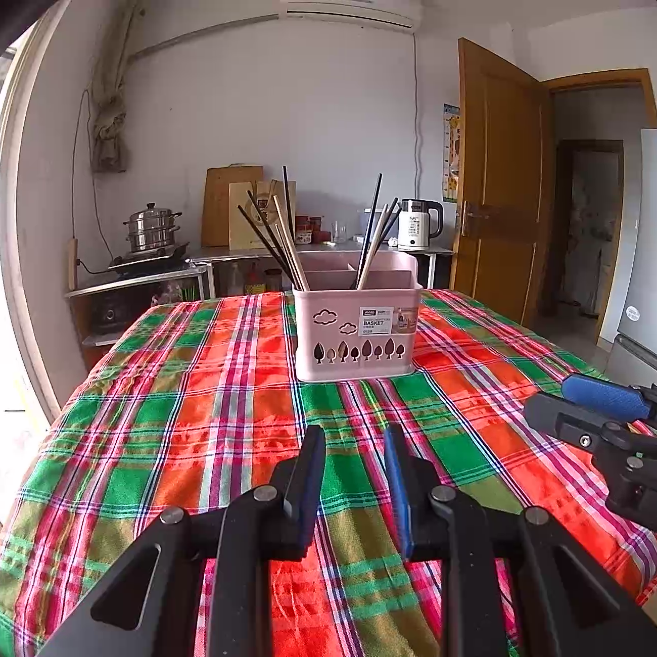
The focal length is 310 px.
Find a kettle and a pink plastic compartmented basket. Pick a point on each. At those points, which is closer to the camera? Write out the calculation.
Kettle: at (415, 233), depth ≈ 131.3 cm
Pink plastic compartmented basket: at (354, 334), depth ≈ 35.2 cm
Depths: 35.2 < 131.3
Closer to the camera: pink plastic compartmented basket
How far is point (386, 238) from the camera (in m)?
1.507
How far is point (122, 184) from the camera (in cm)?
114.1
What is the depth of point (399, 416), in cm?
30.7
